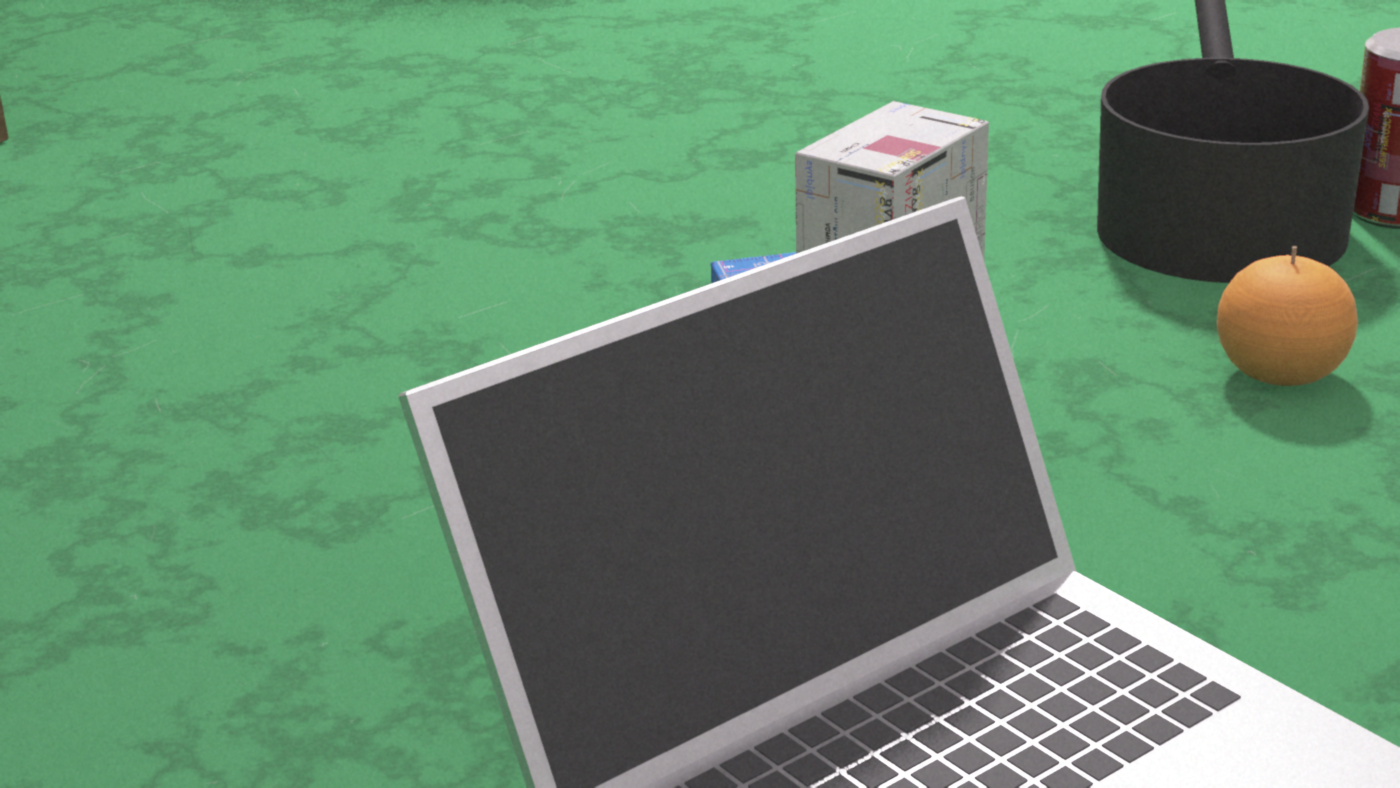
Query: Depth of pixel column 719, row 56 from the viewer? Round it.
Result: 1.79 meters
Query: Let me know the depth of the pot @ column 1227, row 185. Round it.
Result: 1.32 meters
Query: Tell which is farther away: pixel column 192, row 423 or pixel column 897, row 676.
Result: pixel column 192, row 423
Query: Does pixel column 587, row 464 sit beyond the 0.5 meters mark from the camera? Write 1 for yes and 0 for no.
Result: 1
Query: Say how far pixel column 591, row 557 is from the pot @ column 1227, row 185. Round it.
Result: 0.61 meters
